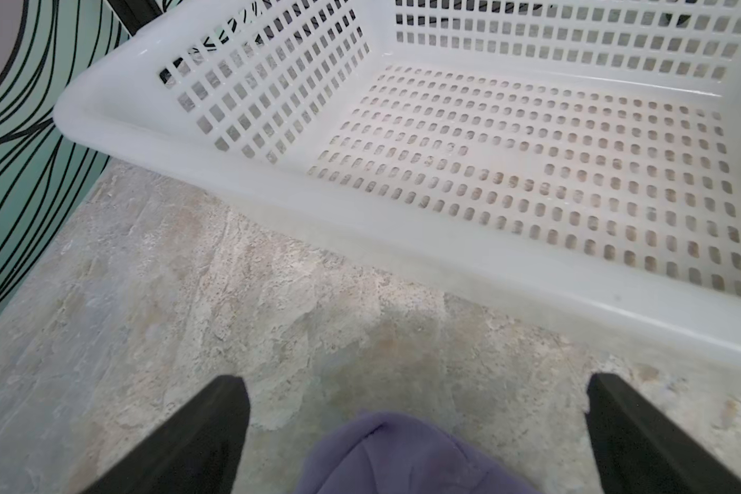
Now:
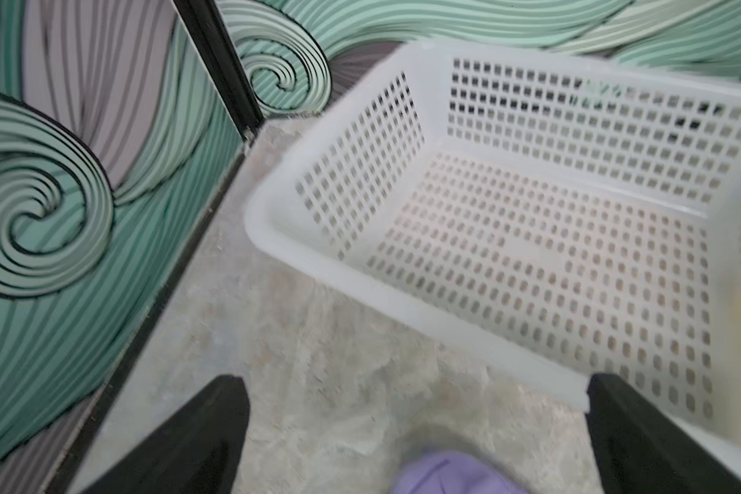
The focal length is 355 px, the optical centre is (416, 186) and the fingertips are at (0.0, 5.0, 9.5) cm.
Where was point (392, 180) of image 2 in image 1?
[325, 93]
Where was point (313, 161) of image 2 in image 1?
[188, 42]
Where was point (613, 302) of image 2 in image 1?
[609, 204]
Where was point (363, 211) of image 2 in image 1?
[283, 127]
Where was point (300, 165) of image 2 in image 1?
[165, 45]
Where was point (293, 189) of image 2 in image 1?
[155, 75]
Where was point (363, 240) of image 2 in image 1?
[286, 164]
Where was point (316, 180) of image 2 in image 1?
[197, 72]
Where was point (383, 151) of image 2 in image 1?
[308, 52]
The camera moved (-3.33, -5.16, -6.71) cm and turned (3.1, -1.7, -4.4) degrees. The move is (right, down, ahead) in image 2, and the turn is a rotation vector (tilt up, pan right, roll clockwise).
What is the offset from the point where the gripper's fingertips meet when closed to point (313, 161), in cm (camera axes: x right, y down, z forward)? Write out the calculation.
Same point in image 1: (188, 42)
Lens distortion: small
Corrected for the turn = (188, 42) rotated by (-3.1, 1.7, 4.4) degrees = (218, 50)
Shift in y = 50 - 161 = -111 px
Pixels from centre = 50 - 186 = -136 px
Depth = (focal length × move down - pixels from centre × move ahead) / shift = (355 × (-5.16) - (-136) × (-6.71)) / (-111) = (-1831.8 - 912.56) / (-111) = -2744.36 / (-111) = 24.7 cm
Right of the camera = (x - centre x) × depth / focal length = (313 - 416) × 24.7 / 355 = -7.2 cm
Down from the camera = (y - centre y) × depth / focal length = (161 - 186) × 24.7 / 355 = -1.7 cm
From the fingertips = (right, down, depth) - fingertips = (-7.2, -1.7, 24.7) - (0.0, 5.0, 9.5) = (-7.2, -6.7, 15.2) cm
Between the fingers? no
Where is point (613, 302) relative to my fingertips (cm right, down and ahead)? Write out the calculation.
Same point in image 1: (609, 204)
Lens distortion: small, but non-square pixels can throw off triangulation
Depth by eye ≈ 26.4 cm
Right of the camera ≈ 14.7 cm
Down from the camera ≈ 8.1 cm
From the fingertips = (right, down, depth) - fingertips = (14.7, 8.1, 26.4) - (0.0, 5.0, 9.5) = (14.7, 3.1, 16.9) cm
Between the fingers? no
